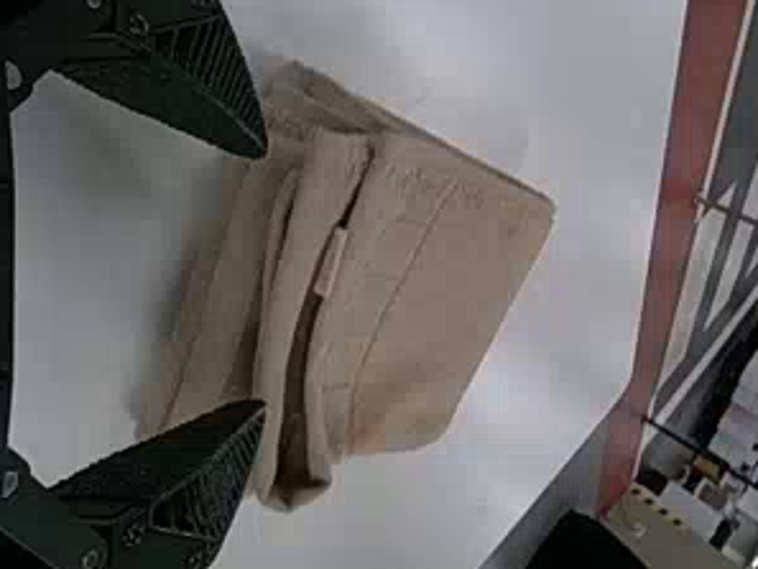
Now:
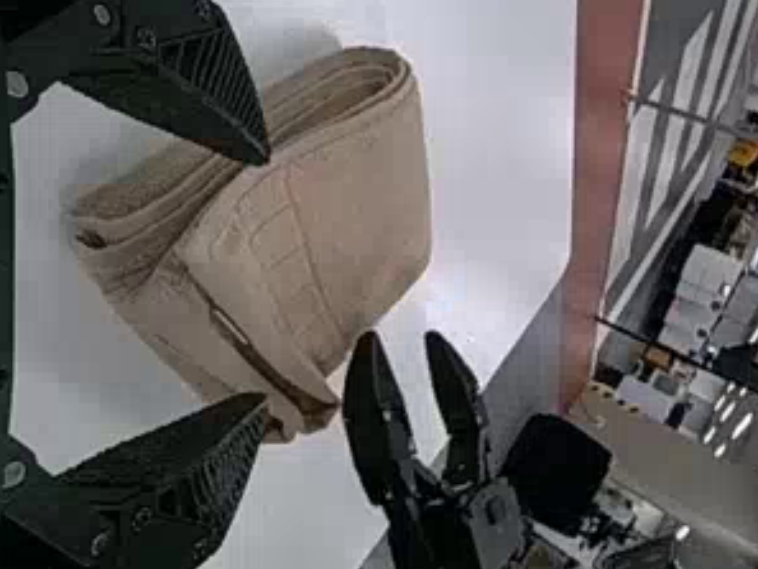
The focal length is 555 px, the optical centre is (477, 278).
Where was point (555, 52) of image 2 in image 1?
[642, 187]
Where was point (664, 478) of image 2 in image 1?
out of view
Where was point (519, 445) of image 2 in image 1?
[549, 548]
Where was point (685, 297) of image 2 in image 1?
[741, 405]
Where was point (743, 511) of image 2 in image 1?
out of view
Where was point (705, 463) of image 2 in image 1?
out of view
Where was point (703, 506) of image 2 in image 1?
out of view
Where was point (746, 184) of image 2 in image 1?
out of view
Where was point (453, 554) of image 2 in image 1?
out of view
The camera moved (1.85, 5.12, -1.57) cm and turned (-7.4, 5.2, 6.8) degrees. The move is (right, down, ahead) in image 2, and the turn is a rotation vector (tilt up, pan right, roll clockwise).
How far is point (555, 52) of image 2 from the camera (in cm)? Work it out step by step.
Same point in image 1: (642, 187)
Lens distortion: small
With the camera's turn undone = (642, 187) rotated by (7.4, -5.2, -6.8) degrees = (577, 98)
Parallax in y = 98 − 52 = 46 px
Pixels from centre = 98 − 278 = -180 px
Depth = (focal length × move down − pixels from centre × move ahead) / parallax = (555 × 5.12 − (-180) × (-1.57)) / 46 = (2841.6 − 282.6) / 46 = 2559 / 46 = 55.6 cm
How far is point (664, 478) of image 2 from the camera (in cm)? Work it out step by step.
Same point in image 1: out of view, so can't triangulate
Depth ≈ 477.1 cm
